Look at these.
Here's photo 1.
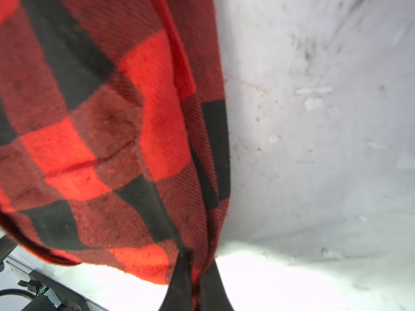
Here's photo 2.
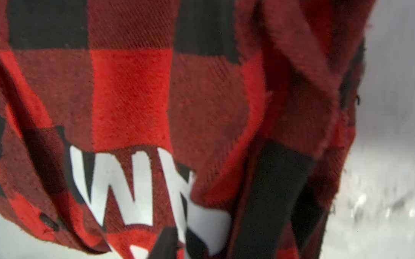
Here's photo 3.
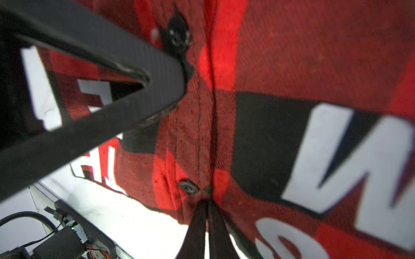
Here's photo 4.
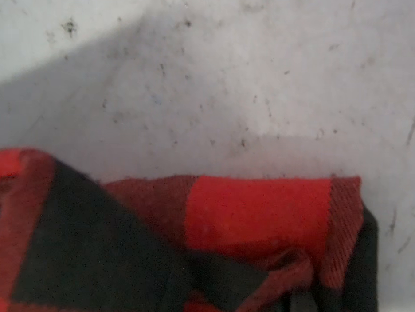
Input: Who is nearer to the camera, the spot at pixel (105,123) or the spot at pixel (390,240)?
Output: The spot at pixel (390,240).
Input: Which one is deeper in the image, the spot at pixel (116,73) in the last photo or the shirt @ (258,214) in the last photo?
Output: The spot at pixel (116,73) in the last photo.
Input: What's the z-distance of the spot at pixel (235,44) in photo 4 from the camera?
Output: 0.090 meters.
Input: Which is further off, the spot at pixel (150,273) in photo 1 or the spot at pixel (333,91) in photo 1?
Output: The spot at pixel (150,273) in photo 1.
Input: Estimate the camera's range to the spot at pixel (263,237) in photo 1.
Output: 0.096 meters.
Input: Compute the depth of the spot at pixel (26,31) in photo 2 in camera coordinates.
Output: 0.100 meters.
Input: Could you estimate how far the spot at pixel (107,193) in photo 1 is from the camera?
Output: 0.081 meters.
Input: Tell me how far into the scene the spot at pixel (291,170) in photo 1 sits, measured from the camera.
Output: 0.079 meters.
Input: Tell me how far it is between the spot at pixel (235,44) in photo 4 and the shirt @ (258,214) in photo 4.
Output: 0.048 meters.
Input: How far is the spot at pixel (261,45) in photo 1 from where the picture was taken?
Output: 0.066 meters.
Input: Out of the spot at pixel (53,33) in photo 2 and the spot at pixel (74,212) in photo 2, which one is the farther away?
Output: The spot at pixel (74,212) in photo 2.
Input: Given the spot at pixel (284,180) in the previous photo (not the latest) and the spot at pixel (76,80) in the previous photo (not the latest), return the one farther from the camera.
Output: The spot at pixel (76,80) in the previous photo (not the latest).
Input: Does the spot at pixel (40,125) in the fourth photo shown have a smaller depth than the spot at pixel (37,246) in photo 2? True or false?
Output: True.
